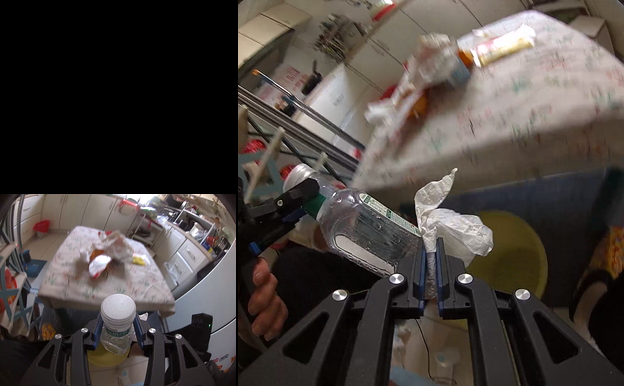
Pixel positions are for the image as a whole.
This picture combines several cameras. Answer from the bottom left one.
> Camera-to-pixel x=104, y=272 range?
approximately 29 cm
> What is the true 3D distance from pixel x=48, y=278 to the table located at x=125, y=288?
approximately 23 cm
> Guess how far the table located at x=125, y=288 is from the lens.
approximately 28 cm
